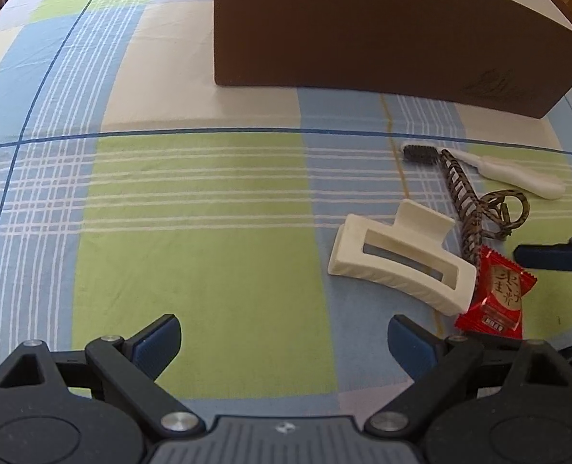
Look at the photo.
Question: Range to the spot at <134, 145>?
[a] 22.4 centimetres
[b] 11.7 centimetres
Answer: [a] 22.4 centimetres

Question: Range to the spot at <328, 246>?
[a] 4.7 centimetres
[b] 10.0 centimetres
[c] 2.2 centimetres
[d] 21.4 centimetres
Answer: [d] 21.4 centimetres

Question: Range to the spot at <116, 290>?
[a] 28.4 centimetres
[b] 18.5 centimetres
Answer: [b] 18.5 centimetres

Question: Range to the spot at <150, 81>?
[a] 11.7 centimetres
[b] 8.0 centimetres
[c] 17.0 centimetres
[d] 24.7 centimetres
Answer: [d] 24.7 centimetres

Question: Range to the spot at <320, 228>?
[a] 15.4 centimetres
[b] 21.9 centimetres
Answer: [b] 21.9 centimetres

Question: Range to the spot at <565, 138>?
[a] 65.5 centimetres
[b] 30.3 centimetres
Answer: [b] 30.3 centimetres

